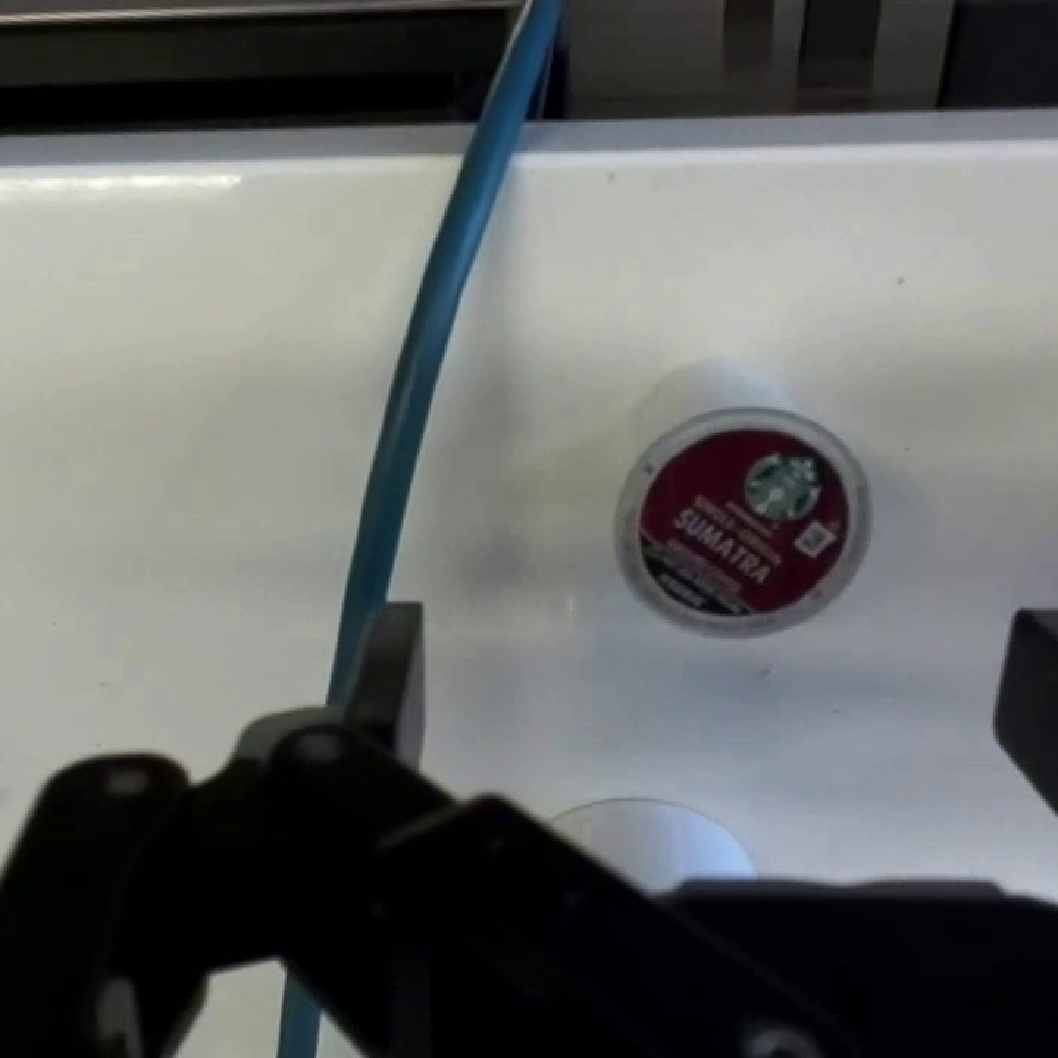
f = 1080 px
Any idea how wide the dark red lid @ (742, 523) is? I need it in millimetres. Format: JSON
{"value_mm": 46}
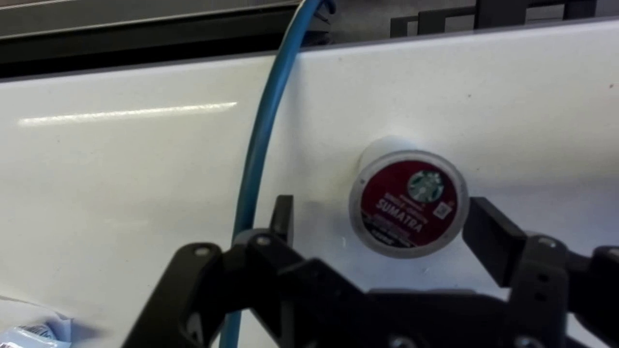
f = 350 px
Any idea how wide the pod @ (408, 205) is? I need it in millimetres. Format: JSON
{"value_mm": 49}
